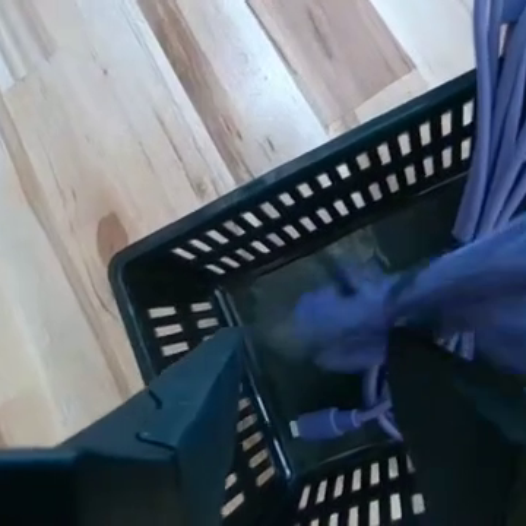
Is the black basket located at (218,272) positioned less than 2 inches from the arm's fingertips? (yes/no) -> no
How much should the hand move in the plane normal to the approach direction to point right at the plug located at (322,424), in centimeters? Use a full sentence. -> The sideways and vertical offset from the gripper's axis to the plug located at (322,424) is 0.6 centimeters right and 5.9 centimeters down.
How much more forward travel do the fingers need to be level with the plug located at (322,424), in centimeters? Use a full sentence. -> Ignoring sideways offset, the plug located at (322,424) is ahead of the fingertips along the gripper's pointing direction by 4.5 centimeters.
